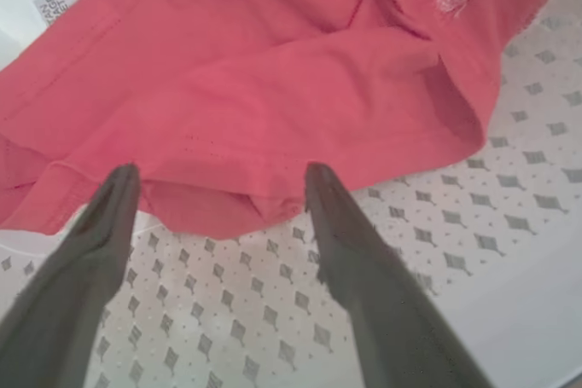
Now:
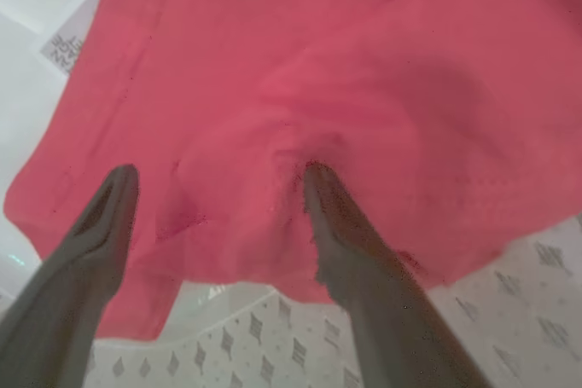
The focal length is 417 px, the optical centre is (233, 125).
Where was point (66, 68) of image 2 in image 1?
[48, 20]
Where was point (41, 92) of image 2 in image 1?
[19, 27]
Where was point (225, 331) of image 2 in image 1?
hidden
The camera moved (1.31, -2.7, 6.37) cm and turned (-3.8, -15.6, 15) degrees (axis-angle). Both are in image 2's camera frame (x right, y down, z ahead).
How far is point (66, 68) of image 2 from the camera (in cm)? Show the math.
Match in image 1: (48, 20)
Lens distortion: small
Without the rotation = (48, 20) rotated by (3.8, 15.6, -15) degrees = (147, 35)
Shift in x = 147 - 66 = 81 px
Pixels from centre = 147 - 233 = -86 px
Depth = (focal length × move right - pixels from centre × move ahead) / shift = (417 × 1.31 - (-86) × 6.37) / 81 = (546.27 - (-547.82)) / 81 = 1094.09 / 81 = 13.5 cm
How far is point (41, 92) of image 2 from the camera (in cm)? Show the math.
Match in image 1: (19, 27)
Lens distortion: small
Without the rotation = (19, 27) rotated by (3.8, 15.6, -15) degrees = (126, 49)
Shift in x = 126 - 41 = 85 px
Pixels from centre = 126 - 233 = -107 px
Depth = (focal length × move right - pixels from centre × move ahead) / shift = (417 × 1.31 - (-107) × 6.37) / 85 = (546.27 - (-681.59)) / 85 = 1227.86 / 85 = 14.4 cm
